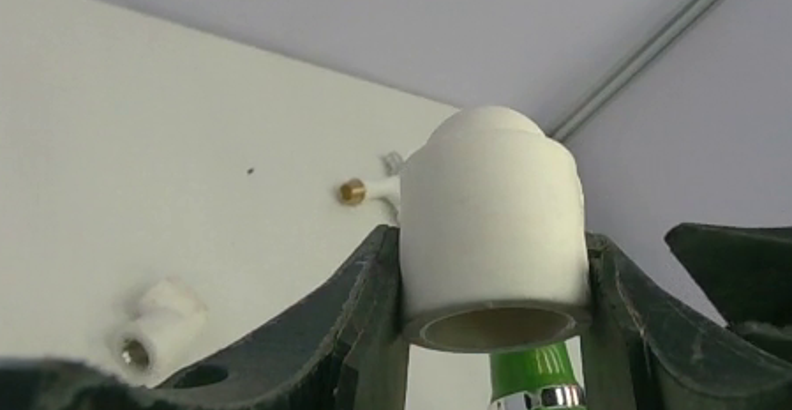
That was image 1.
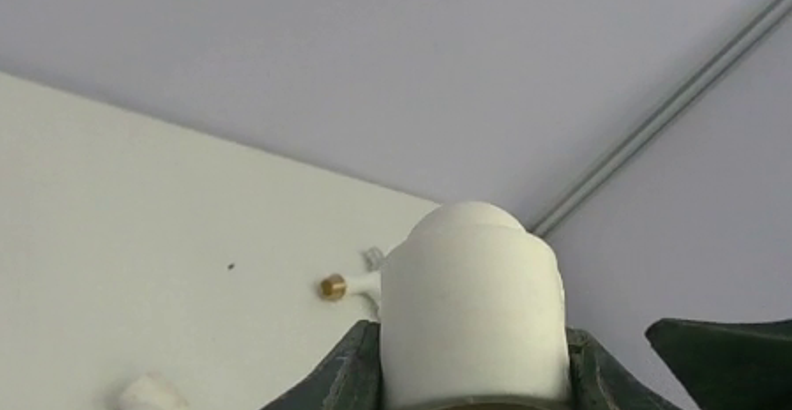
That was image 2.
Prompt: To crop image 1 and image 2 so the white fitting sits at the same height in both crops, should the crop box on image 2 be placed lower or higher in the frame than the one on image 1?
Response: lower

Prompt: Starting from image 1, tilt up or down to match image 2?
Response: up

